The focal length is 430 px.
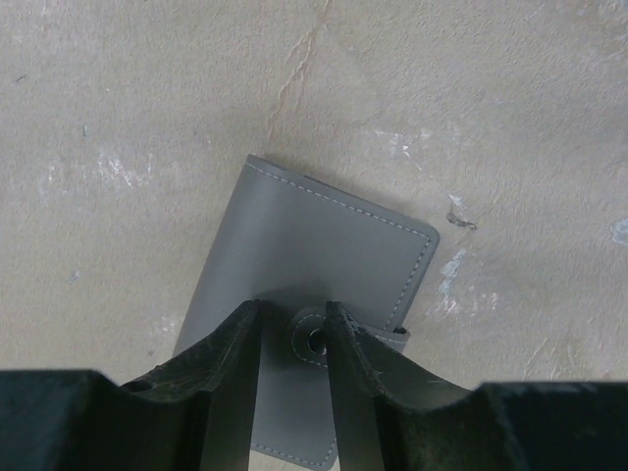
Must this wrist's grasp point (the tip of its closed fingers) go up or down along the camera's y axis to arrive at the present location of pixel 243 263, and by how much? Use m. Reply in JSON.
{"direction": "up", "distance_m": 0.018}

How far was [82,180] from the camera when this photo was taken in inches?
6.32

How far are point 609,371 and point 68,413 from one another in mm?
212

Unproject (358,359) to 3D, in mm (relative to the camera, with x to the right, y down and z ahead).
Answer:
(9, 26, 91)

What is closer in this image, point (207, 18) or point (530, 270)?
point (207, 18)

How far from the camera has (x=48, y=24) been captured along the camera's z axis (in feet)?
0.494

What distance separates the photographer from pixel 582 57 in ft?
0.520

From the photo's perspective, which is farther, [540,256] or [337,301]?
[540,256]

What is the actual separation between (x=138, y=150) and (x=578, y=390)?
0.159 meters

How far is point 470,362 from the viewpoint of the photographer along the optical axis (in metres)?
0.179

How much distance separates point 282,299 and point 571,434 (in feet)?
0.406

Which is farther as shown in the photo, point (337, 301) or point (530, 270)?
point (530, 270)

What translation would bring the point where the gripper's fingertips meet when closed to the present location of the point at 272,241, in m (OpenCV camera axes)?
(-0.007, -0.026, 0.000)

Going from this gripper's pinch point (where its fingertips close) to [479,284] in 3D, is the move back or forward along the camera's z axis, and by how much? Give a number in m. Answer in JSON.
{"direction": "forward", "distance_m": 0.025}

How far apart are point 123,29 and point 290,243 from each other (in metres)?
0.099

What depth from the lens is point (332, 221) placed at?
5.78 inches

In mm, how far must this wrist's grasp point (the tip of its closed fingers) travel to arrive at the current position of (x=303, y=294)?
9

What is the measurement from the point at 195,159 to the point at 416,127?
84mm

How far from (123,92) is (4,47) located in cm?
4.6

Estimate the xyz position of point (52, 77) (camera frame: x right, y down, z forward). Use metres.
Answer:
(-0.097, -0.059, 0.154)

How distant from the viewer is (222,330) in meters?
0.109

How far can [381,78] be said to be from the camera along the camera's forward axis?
15.7 centimetres

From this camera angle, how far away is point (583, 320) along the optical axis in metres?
0.177

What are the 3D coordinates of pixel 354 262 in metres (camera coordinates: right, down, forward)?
(0.014, 0.009, 0.149)

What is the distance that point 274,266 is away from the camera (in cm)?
14.9
